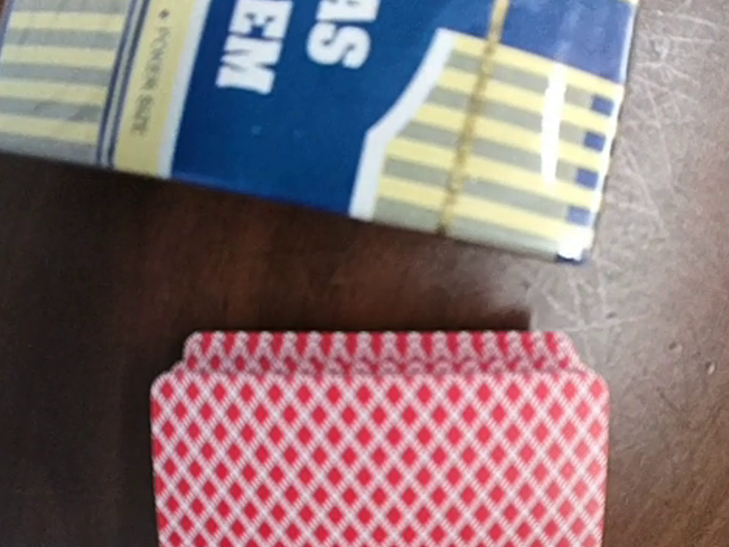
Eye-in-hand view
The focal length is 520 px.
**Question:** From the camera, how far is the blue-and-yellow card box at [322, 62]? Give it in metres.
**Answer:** 0.062 m

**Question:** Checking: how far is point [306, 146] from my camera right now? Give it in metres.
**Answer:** 0.063 m

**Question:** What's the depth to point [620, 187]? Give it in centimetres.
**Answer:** 8.4 cm

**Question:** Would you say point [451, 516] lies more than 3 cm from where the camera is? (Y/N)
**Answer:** Y

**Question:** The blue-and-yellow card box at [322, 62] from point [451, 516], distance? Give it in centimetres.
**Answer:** 6.0 cm

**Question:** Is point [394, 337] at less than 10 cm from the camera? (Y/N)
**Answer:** Y

